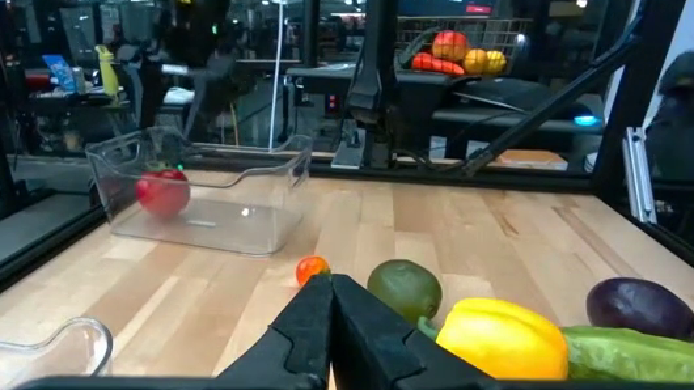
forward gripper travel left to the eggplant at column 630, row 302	0.189 m.
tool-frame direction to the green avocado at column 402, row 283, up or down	Down.
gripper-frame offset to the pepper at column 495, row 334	Right 0.115 m / down 0.099 m / forward 0.124 m.
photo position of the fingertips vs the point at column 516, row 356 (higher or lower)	Higher.
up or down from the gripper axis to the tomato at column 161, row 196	Down.
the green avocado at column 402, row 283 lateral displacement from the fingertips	Right 0.084 m.
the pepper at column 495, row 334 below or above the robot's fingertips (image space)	Below.
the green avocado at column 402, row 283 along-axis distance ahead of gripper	0.228 m.
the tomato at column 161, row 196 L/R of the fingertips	Left.
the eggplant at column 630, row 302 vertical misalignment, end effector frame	Down 0.116 m.
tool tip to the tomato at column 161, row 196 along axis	0.377 m.
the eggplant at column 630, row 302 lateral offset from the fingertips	Right 0.252 m.
